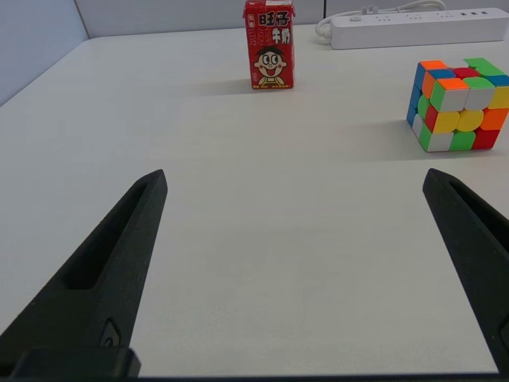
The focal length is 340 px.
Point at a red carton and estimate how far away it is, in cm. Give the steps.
Position in the image: (269, 45)
Edge pixels: (247, 44), (293, 44)
Apparent span = 293 − 247 = 46 px
Physical span ≈ 4.9 cm
Depth = focal length × physical span ÷ apparent span = 340 × 4.9 ÷ 46 = 36.2 cm
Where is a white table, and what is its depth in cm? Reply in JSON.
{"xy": [258, 254], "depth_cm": 21.6}
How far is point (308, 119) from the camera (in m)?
0.338
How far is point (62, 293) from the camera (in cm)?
7.1
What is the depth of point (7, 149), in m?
0.328
